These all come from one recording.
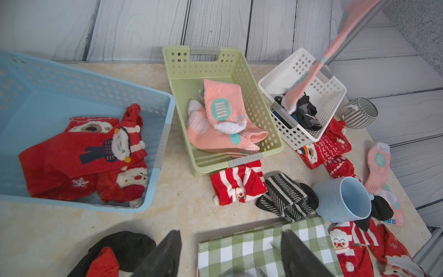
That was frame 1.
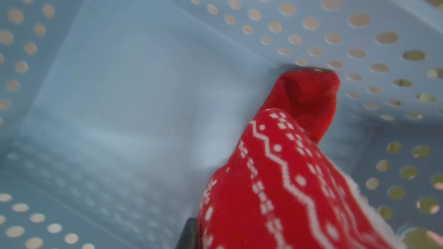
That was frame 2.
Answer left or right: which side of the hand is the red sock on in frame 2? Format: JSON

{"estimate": "right"}

